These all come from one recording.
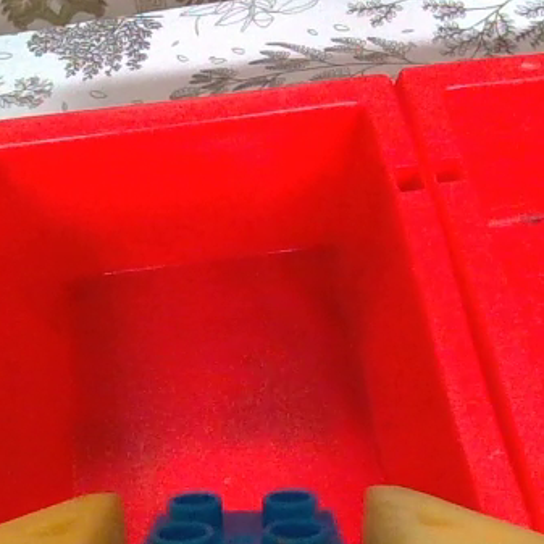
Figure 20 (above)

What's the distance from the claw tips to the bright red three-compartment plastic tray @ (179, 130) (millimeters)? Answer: 106
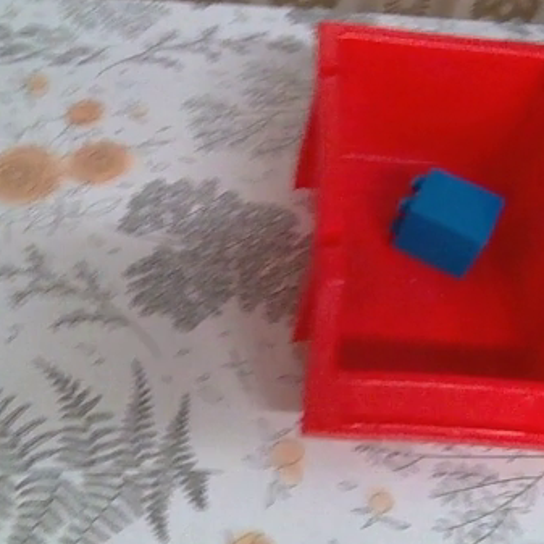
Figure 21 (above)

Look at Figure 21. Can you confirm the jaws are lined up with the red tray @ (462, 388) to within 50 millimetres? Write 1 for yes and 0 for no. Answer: 0
